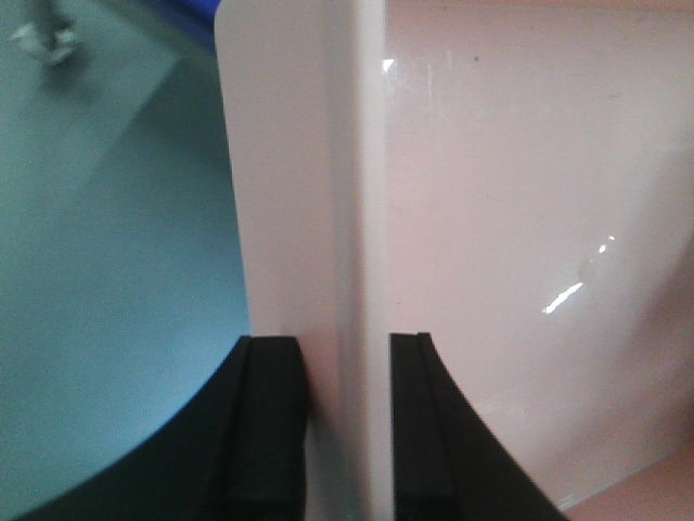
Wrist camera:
> Now determine: the spot at pixel 25,398 or the spot at pixel 538,288, which is farther from the camera?
a: the spot at pixel 538,288
b: the spot at pixel 25,398
b
> What's the z-distance of the spot at pixel 165,426 from the camera?
a: 145mm
b: 80mm
c: 263mm
b
> Which one is closer to the lens, the spot at pixel 159,218 or the spot at pixel 458,142, in this image?
a: the spot at pixel 458,142
b: the spot at pixel 159,218
a
> Is the spot at pixel 536,54 at a shallower depth than the spot at pixel 56,373?
a: No
b: Yes
b
